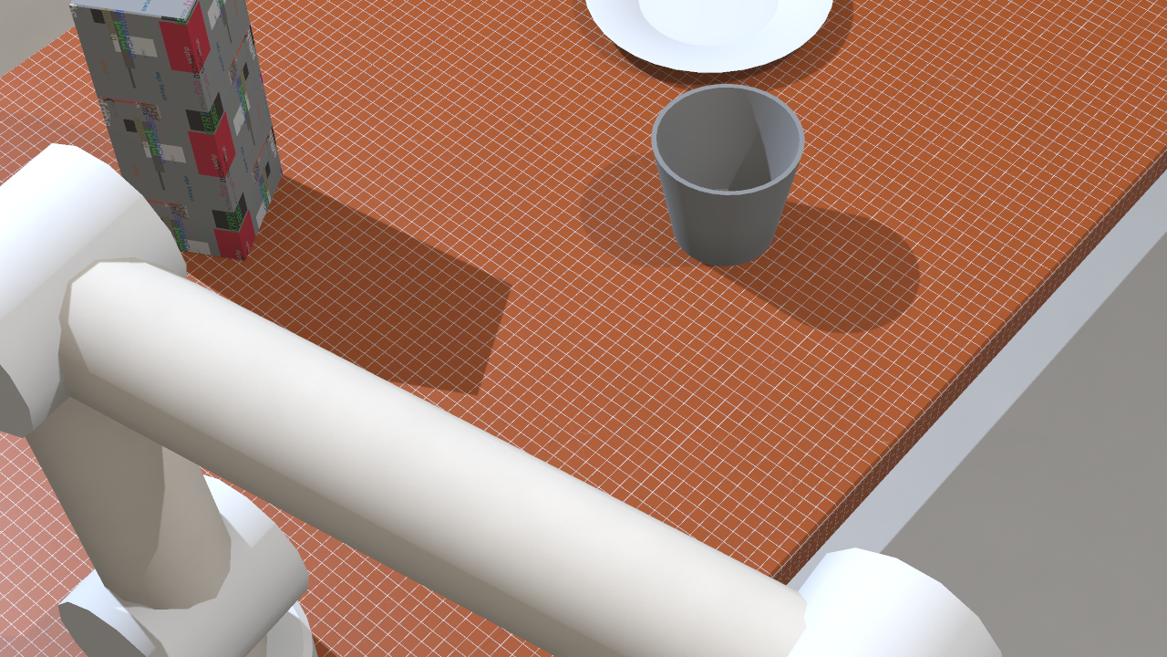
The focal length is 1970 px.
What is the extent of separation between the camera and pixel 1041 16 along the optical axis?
131.3 cm

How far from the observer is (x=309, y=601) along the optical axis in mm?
1050

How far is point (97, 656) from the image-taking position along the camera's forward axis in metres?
0.949

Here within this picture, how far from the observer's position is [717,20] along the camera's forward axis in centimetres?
131.4

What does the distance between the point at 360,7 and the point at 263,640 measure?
512 millimetres

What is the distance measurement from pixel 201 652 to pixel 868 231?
50.0 cm

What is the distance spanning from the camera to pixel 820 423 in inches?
43.81

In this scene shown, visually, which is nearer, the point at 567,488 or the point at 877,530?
the point at 567,488

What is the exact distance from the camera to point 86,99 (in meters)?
1.289

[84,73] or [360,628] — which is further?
[84,73]

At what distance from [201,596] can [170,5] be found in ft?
1.088

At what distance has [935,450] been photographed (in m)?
2.004

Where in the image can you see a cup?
[726,158]

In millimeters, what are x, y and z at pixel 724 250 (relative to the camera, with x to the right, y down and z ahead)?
(84, -46, 1170)

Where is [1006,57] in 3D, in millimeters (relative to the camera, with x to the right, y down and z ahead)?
(277, -178, 1291)

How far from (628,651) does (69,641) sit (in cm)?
44.4

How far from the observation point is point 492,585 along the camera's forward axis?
2.350ft

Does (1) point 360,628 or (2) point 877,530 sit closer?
(1) point 360,628
